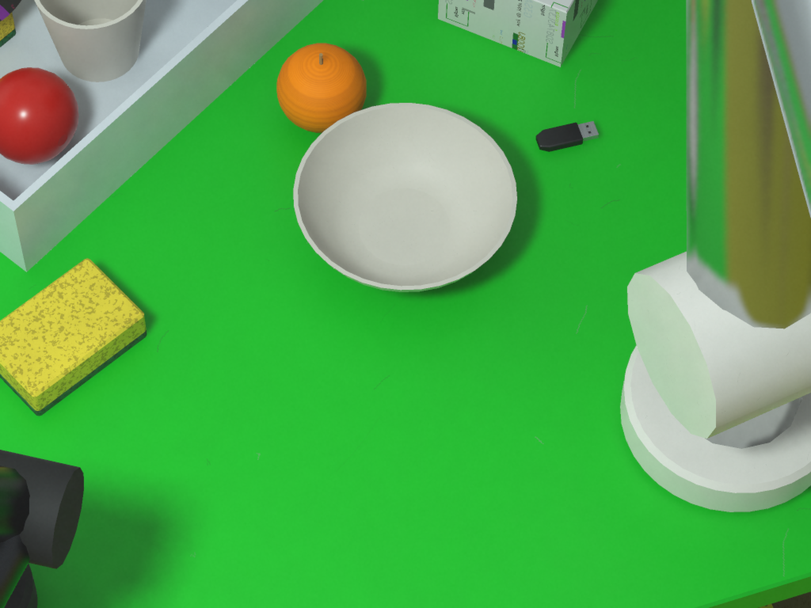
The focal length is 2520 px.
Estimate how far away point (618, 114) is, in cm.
176.4
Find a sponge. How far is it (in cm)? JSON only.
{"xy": [66, 336], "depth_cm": 163.2}
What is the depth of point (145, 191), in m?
1.724
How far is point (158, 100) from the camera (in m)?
1.697
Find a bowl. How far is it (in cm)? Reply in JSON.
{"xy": [405, 196], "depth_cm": 172.1}
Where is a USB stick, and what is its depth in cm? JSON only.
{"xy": [566, 136], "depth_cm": 174.5}
